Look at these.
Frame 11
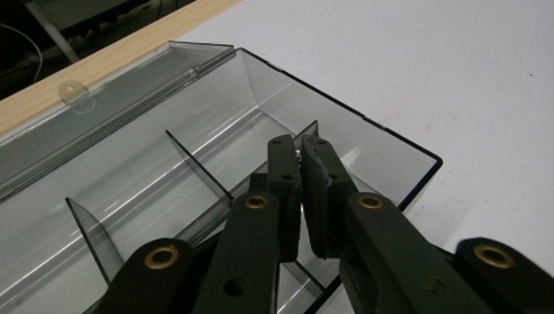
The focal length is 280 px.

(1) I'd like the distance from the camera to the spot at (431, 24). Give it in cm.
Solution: 22.8 centimetres.
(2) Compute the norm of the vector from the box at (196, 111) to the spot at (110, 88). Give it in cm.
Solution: 10.8 centimetres.
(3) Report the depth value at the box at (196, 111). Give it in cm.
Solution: 16.9 centimetres.
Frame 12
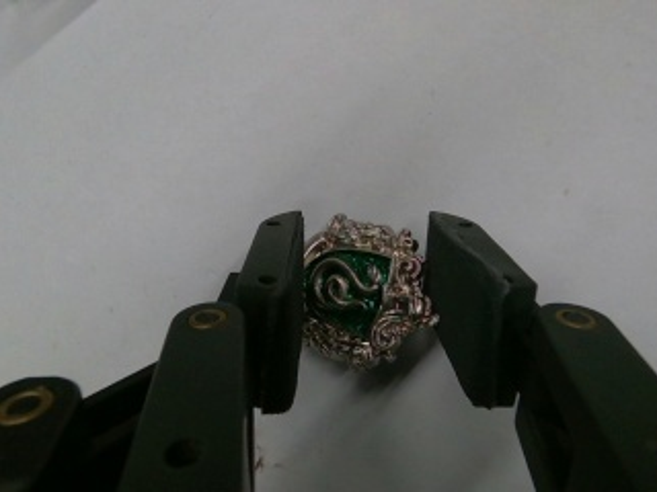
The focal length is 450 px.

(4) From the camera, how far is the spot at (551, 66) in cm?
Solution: 12.4 centimetres.
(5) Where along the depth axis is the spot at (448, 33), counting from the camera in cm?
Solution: 13.2 centimetres.
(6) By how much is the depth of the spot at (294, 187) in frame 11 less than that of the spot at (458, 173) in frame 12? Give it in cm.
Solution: 3.5 centimetres.
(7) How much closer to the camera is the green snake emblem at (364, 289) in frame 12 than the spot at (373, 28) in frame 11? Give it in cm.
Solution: 14.4 centimetres.
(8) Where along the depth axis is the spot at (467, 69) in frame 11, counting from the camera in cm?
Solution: 19.2 centimetres.
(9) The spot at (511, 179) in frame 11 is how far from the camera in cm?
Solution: 14.2 centimetres.
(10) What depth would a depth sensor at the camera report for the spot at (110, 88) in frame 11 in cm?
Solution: 22.7 centimetres.
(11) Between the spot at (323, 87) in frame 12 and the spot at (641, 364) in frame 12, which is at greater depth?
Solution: The spot at (323, 87) in frame 12.
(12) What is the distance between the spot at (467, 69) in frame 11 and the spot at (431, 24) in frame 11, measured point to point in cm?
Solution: 6.0 centimetres.
